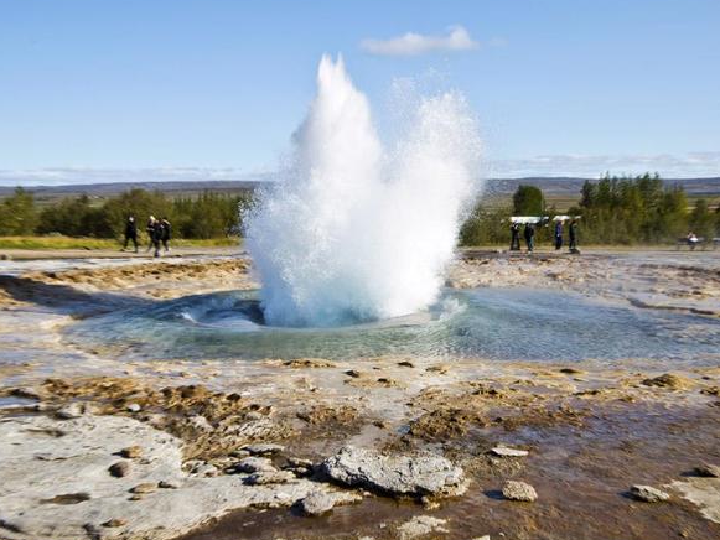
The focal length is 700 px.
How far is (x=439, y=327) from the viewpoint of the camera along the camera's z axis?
12078mm

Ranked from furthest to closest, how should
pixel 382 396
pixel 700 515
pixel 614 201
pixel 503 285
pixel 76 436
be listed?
pixel 614 201, pixel 503 285, pixel 382 396, pixel 76 436, pixel 700 515

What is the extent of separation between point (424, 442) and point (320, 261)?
25.2 feet

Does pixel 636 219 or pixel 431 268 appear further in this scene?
pixel 636 219

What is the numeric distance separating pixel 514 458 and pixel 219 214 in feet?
124

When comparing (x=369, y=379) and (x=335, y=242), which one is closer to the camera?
(x=369, y=379)

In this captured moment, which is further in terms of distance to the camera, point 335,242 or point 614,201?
point 614,201

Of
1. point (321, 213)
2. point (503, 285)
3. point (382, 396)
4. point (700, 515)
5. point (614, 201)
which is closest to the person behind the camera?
point (700, 515)

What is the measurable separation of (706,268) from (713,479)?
1993cm

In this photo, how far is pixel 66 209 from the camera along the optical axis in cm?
3976

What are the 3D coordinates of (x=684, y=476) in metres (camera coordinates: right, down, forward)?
(2.35, 1.49, 5.03)

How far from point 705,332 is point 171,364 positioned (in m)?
8.77

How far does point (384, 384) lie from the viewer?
7.63m

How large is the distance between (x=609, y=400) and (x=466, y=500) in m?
3.08

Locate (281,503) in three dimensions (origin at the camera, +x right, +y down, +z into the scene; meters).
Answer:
(-0.50, 1.51, 4.52)

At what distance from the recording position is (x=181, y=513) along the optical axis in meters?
4.36

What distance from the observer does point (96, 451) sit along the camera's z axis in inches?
213

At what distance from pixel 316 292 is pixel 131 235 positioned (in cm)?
1607

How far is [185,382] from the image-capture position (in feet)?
25.3

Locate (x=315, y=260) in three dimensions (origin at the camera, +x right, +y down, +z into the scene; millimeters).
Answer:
(-834, -173, 13089)

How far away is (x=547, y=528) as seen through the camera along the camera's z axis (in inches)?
164

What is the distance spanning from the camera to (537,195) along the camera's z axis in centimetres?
5229

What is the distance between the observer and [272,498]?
4.57m
